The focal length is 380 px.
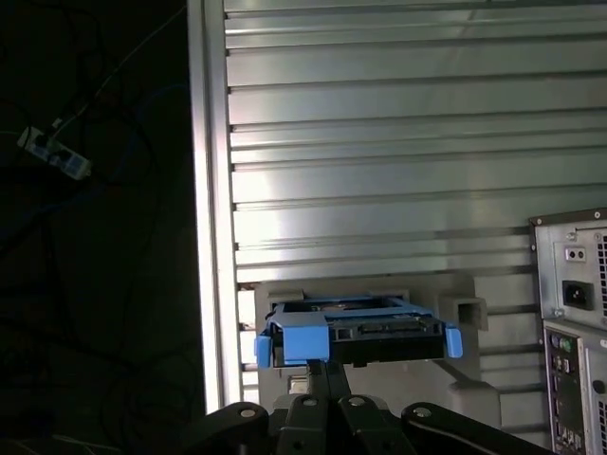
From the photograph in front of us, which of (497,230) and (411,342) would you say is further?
(497,230)

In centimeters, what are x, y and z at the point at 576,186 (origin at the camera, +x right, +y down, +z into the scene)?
(28.2, -4.8, 38.4)

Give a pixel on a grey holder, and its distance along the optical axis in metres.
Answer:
[465, 307], 0.349 metres

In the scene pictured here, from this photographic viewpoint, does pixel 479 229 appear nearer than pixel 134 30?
Yes

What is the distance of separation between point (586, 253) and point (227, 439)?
0.35 metres

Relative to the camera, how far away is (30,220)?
1181mm

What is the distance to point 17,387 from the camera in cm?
116.7

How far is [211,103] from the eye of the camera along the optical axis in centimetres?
38.1

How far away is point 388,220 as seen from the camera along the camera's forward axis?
1.241ft

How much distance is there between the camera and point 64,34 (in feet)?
3.98

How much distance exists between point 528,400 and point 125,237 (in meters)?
1.16

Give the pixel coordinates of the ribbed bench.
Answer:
(379, 142)

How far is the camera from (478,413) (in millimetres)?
226

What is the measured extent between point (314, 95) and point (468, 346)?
0.970ft

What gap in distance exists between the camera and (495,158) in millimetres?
383

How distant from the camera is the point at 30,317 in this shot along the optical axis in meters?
1.17

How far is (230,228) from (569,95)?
37.8 cm

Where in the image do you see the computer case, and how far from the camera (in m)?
(569, 332), 0.329 m

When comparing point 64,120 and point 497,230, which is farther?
point 64,120

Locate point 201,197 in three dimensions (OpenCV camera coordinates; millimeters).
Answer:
(-102, -35, 374)
